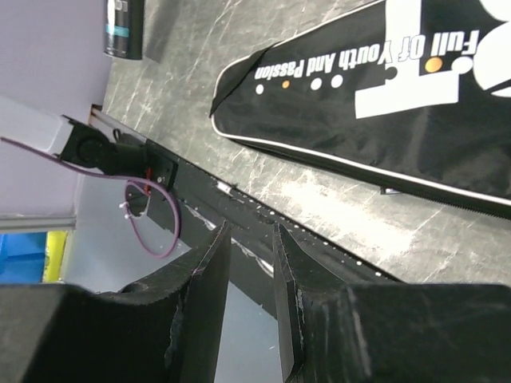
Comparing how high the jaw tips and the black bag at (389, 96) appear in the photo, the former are lower.
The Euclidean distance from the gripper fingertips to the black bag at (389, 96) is 0.191 m.
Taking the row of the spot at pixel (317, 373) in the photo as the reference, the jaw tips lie above it.
